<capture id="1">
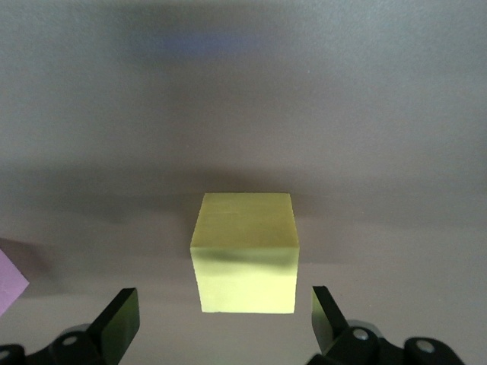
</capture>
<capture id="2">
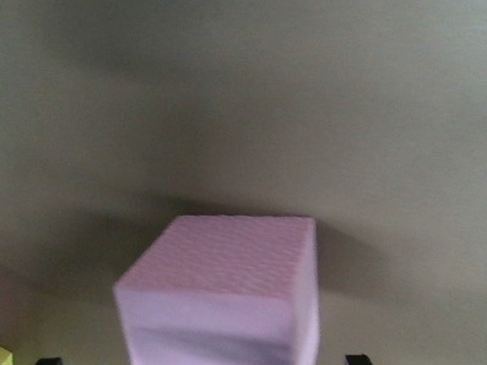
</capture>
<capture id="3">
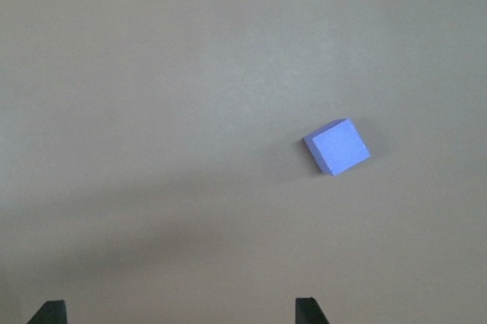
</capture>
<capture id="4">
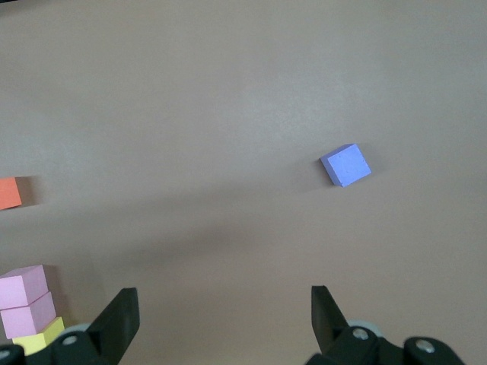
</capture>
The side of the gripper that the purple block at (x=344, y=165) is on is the right.
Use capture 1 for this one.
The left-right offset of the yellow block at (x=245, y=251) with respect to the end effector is 1.1 centimeters to the right.
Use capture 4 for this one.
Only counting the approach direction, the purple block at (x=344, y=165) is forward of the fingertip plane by 37.5 centimeters.
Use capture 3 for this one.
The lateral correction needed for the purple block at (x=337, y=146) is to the right.
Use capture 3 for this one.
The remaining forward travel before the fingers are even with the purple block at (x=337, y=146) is 37.7 centimeters.
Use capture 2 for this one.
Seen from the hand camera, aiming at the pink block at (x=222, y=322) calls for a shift up.
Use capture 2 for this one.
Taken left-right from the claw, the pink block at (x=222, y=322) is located 0.6 centimeters to the right.
